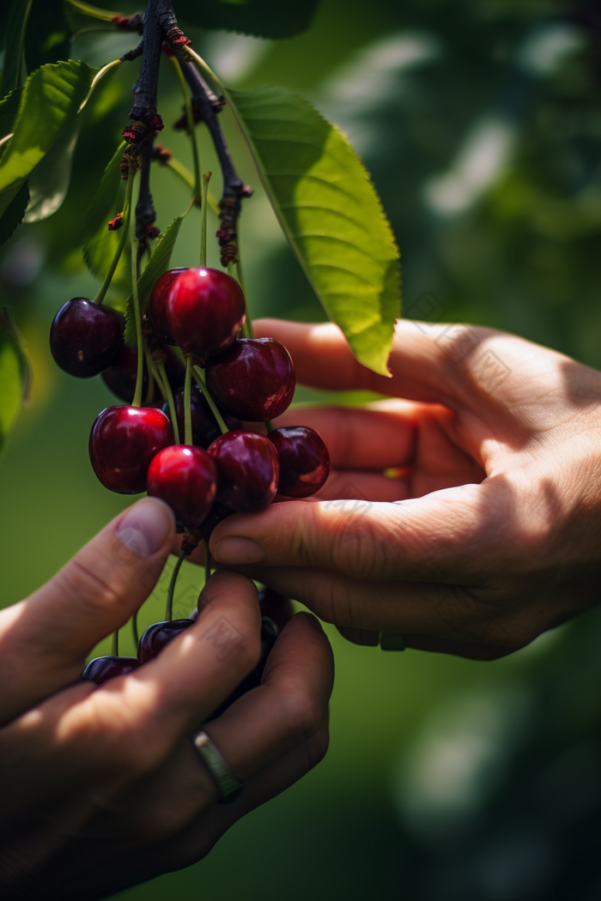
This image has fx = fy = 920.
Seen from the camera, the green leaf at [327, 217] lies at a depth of 25.7 centimeters.
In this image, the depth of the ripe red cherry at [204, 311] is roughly 23.5 centimeters.
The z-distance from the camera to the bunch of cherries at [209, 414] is 26.1 centimeters.
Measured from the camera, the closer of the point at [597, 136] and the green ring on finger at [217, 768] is the green ring on finger at [217, 768].
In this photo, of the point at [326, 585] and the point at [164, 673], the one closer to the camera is the point at [164, 673].
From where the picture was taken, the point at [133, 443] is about 24.0 centimeters away.
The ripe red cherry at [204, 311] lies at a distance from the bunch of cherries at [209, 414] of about 3.7 centimeters.
